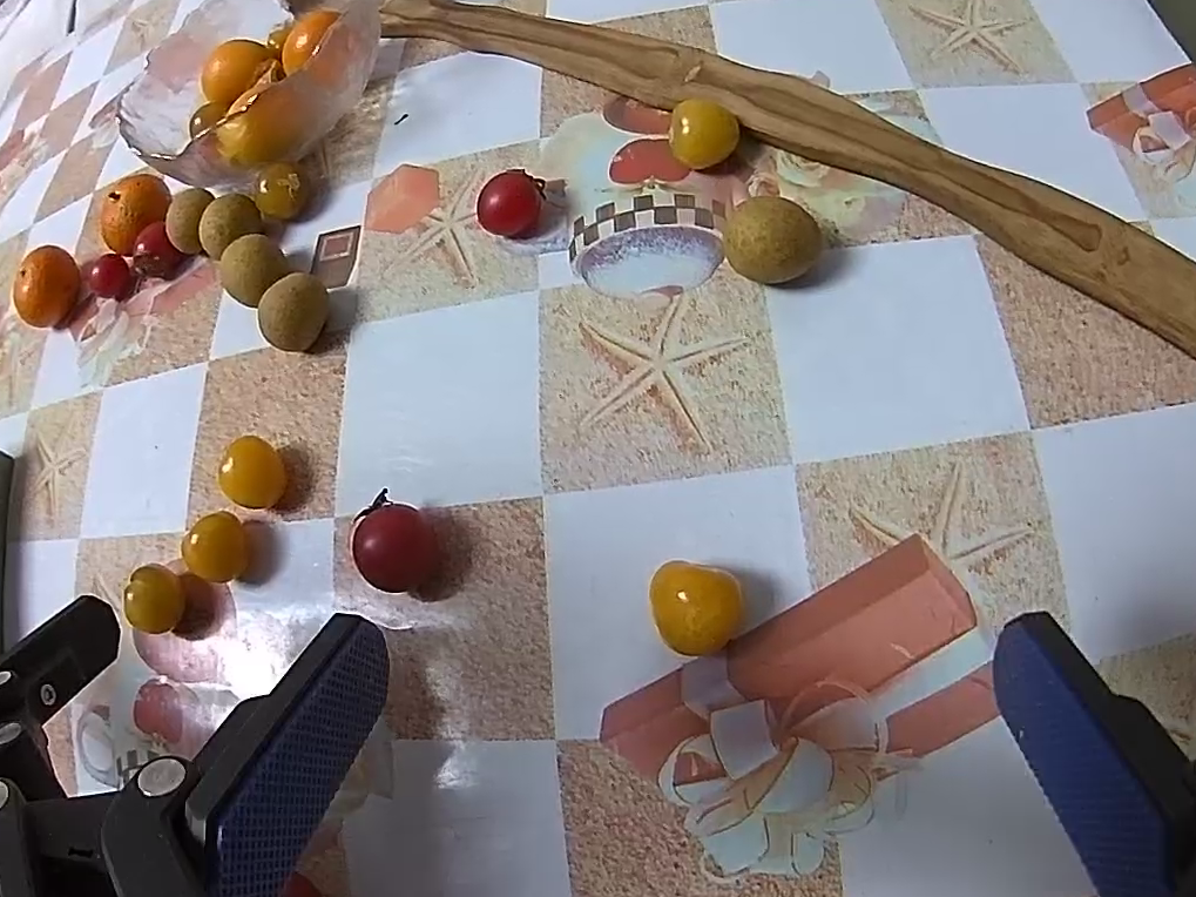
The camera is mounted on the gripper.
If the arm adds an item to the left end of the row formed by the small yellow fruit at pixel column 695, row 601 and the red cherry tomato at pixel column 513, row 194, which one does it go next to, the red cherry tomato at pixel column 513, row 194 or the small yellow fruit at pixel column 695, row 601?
the red cherry tomato

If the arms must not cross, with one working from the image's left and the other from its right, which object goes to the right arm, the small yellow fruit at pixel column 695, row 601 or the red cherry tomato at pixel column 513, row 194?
the small yellow fruit

